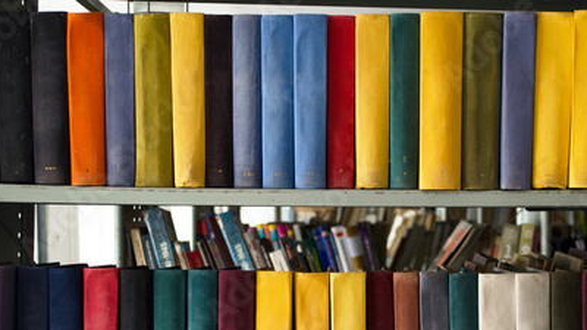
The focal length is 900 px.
In the real world, the longest dimension of the red book @ column 341, row 101 is about 1 foot.
The overall length of the teal book @ column 404, row 100 works out to 1 foot.
The estimated length of the navy blue book @ column 517, row 99 is 1 foot.
The camera is separated from the teal book @ column 404, row 100 by 5 feet.
